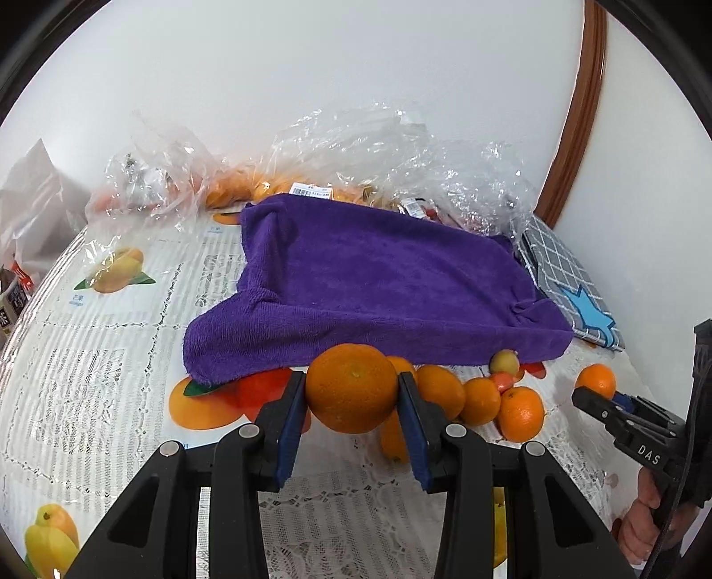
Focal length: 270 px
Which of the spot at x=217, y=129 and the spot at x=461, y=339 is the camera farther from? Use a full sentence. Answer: Given the spot at x=217, y=129 and the spot at x=461, y=339, the farther one from the lens is the spot at x=217, y=129.
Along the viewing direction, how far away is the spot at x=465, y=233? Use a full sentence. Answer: From the lens, the spot at x=465, y=233 is about 363 mm away.
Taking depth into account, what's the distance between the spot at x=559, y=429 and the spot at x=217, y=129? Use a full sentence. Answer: The spot at x=559, y=429 and the spot at x=217, y=129 sit about 582 mm from each other.
